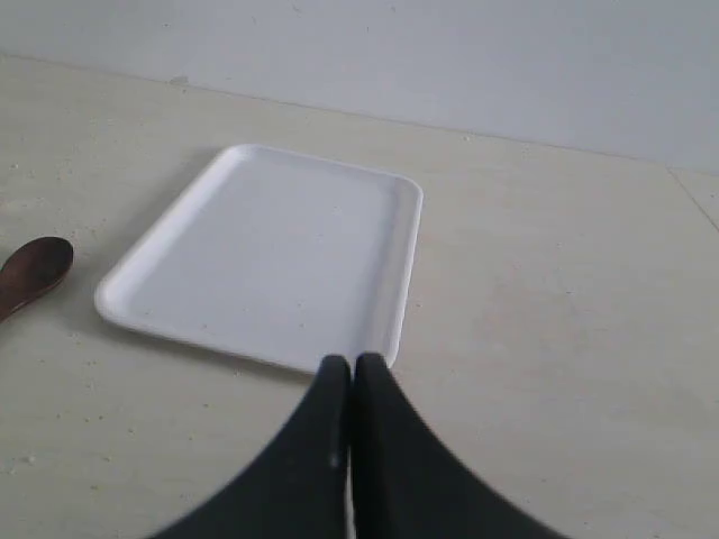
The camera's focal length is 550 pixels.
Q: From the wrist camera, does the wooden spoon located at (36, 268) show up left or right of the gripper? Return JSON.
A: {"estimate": "left"}
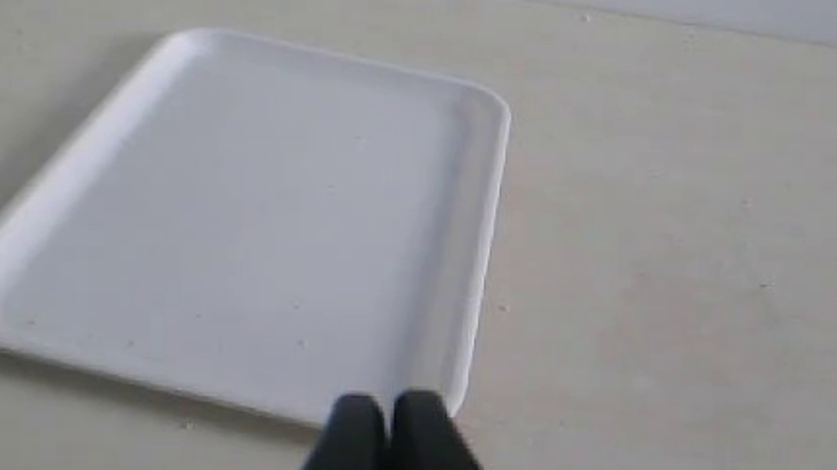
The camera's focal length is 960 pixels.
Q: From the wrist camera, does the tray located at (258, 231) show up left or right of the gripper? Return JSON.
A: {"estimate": "left"}
